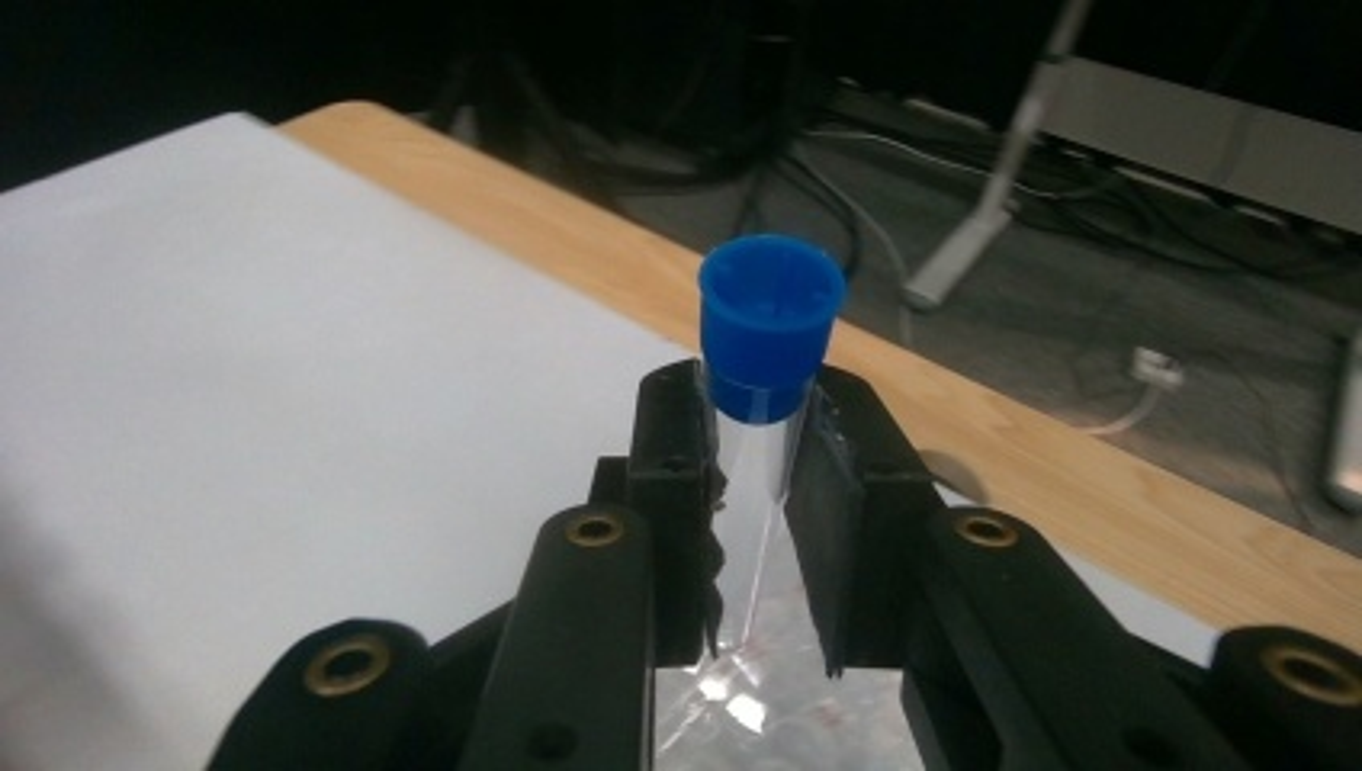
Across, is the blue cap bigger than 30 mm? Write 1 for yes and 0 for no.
0
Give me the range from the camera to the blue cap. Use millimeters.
The depth is 66 mm.
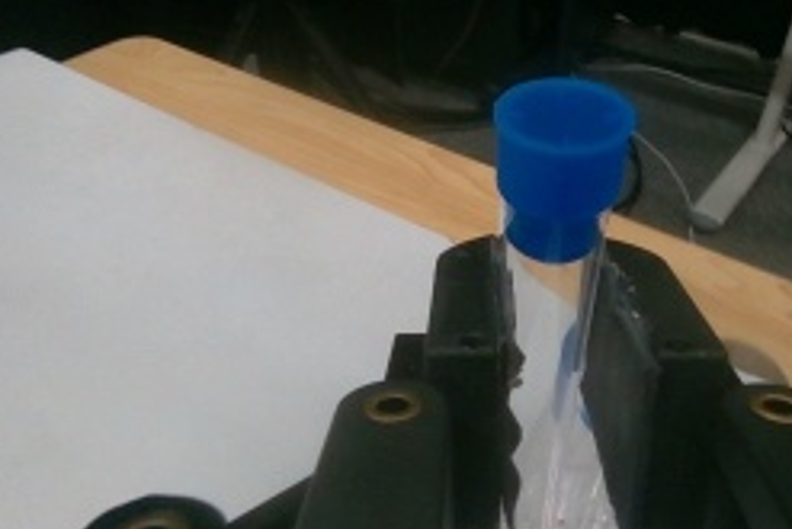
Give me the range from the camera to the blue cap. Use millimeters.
The depth is 65 mm.
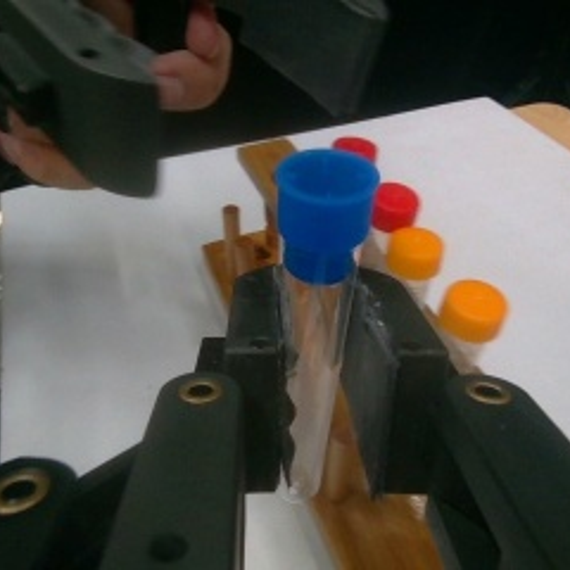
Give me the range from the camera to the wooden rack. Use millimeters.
The depth is 318 mm.
